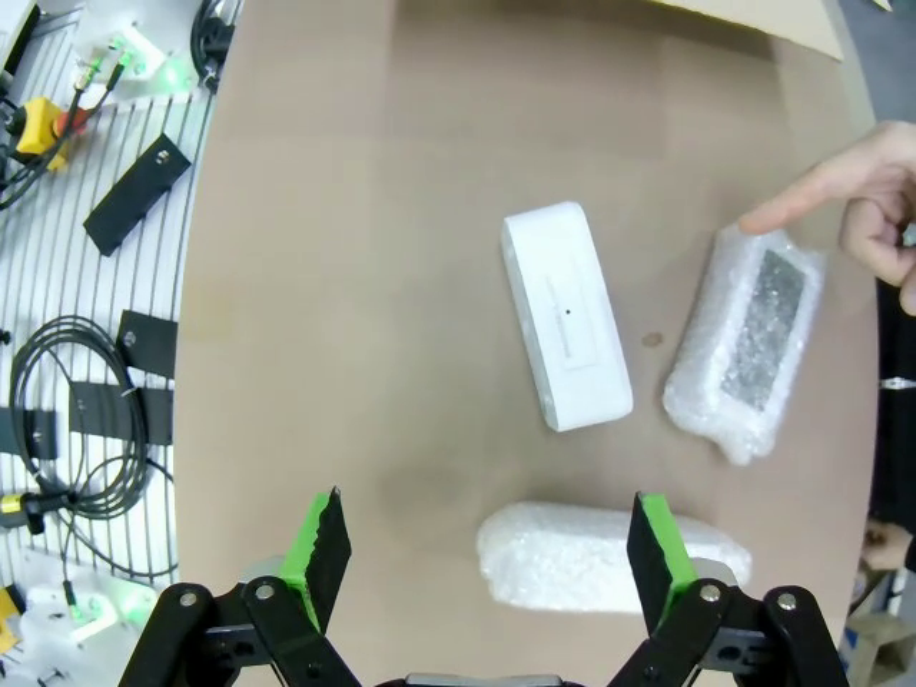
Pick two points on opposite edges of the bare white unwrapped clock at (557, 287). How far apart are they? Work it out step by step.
Actual span ≈ 13.1 cm
Opposite edges: (538, 209), (593, 424)
Span in the image = √((593 − 538)² + (424 − 209)²) = 222 px
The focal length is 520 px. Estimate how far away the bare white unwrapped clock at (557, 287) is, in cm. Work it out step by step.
Distance = focal length × actual span / span in the image = 520 × 13.1 / 222 = 30.7 cm
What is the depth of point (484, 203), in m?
0.368
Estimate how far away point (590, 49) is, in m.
0.377
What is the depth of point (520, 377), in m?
0.361
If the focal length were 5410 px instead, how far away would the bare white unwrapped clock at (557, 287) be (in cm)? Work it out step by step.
Distance = focal length × actual span / span in the image = 5410 × 13.1 / 222 = 319.2 cm
